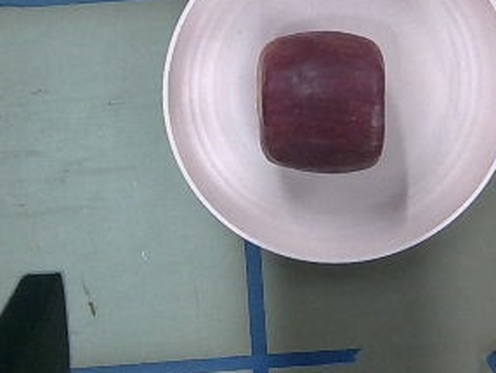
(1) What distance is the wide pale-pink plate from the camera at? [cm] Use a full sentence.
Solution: The distance from the camera to the wide pale-pink plate is 46.9 cm.
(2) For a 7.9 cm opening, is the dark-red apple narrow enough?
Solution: Yes
